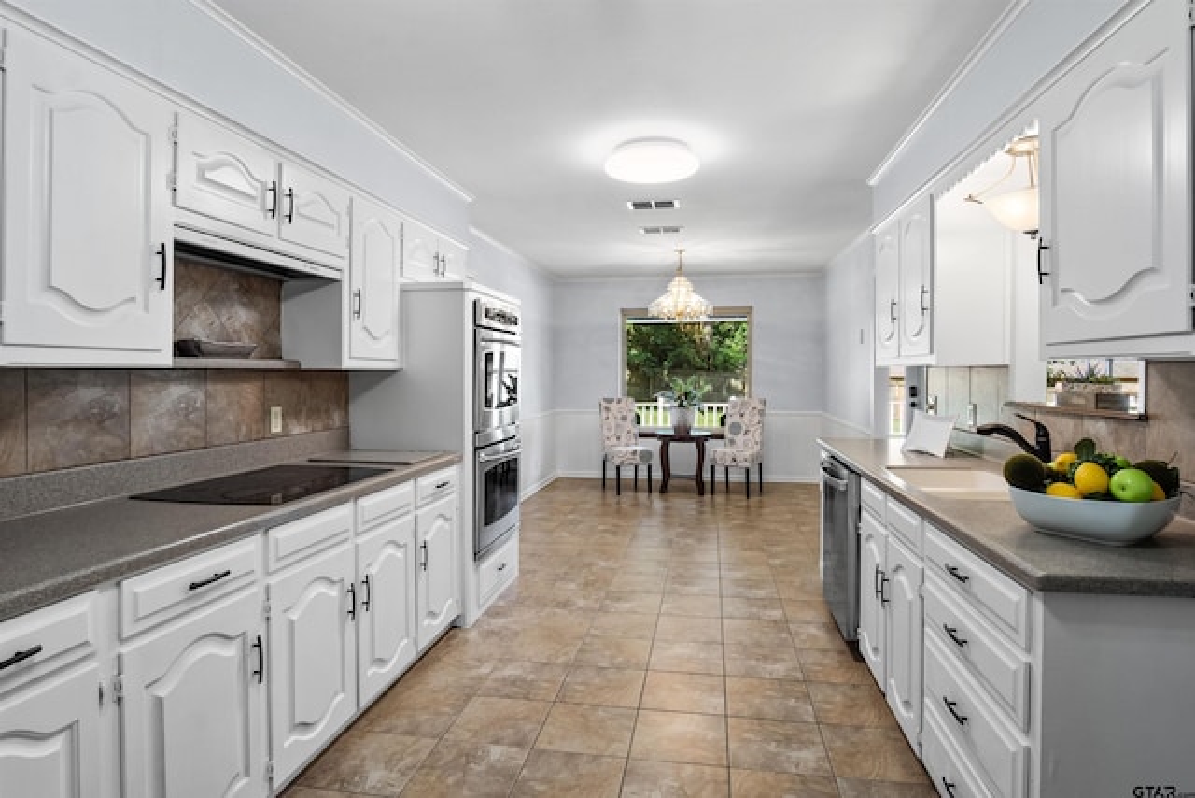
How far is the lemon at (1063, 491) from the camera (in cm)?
160.4
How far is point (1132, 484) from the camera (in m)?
1.488
